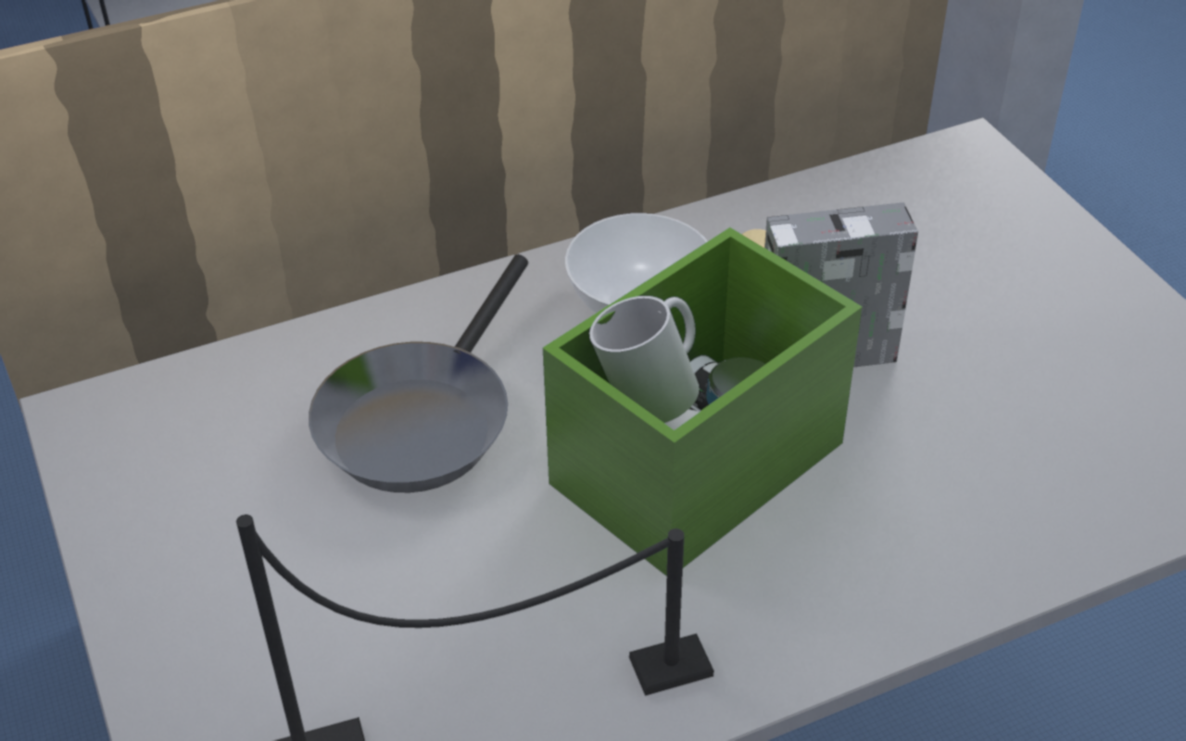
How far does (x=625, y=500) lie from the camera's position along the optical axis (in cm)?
174.5

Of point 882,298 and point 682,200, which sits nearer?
point 882,298

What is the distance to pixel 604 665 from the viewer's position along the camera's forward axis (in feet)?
5.500

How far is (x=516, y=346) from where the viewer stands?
2.040 meters

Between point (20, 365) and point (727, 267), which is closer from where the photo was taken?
point (727, 267)

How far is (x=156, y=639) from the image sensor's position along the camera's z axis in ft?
5.603

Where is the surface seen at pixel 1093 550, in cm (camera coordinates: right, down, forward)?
(56.6, 20.4, 178.3)

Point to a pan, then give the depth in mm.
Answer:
(414, 407), 1957 mm

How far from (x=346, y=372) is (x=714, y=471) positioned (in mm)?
515

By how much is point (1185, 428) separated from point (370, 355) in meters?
1.006

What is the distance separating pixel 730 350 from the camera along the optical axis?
6.446 feet

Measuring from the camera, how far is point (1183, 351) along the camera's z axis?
79.50 inches

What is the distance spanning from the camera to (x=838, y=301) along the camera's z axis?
69.44 inches

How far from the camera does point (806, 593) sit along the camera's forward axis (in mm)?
1743

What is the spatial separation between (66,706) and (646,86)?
1275 millimetres

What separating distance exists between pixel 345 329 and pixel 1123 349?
1.007 m

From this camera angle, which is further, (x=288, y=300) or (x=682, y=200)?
(x=682, y=200)

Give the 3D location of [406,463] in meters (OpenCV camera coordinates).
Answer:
(-0.223, 0.111, 1.887)
